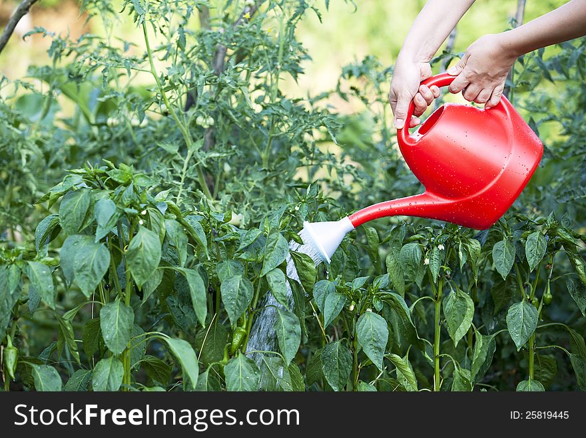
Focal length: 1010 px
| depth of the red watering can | 1.90 metres |
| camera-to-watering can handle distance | 1.92 metres |
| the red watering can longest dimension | 0.46 metres |
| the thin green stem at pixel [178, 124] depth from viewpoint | 2.25 metres |
